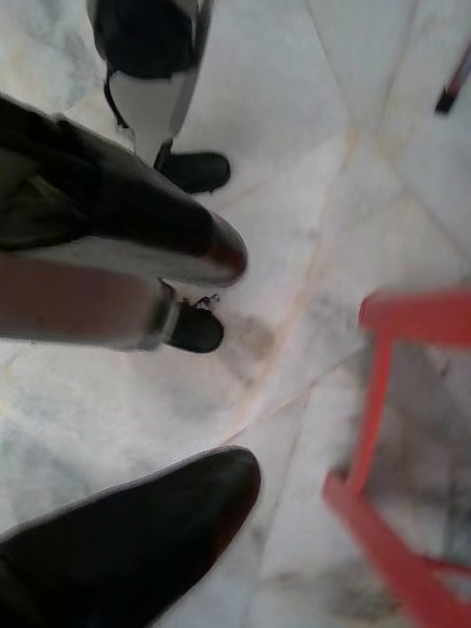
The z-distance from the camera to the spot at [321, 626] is sixty-one centimetres.
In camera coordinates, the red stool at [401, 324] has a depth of forty-five centimetres.
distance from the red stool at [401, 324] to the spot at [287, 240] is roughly twenty-seven centimetres
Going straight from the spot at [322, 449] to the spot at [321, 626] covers twenty-seven centimetres.
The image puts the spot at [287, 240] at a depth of sixty-six centimetres.
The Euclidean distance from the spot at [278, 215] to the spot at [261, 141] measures thirteen centimetres.
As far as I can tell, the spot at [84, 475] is sixty-five centimetres from the camera.
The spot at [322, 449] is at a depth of sixty-three centimetres.
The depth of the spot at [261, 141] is sixty-seven centimetres.
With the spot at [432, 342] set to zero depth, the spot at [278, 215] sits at twenty-eight centimetres.
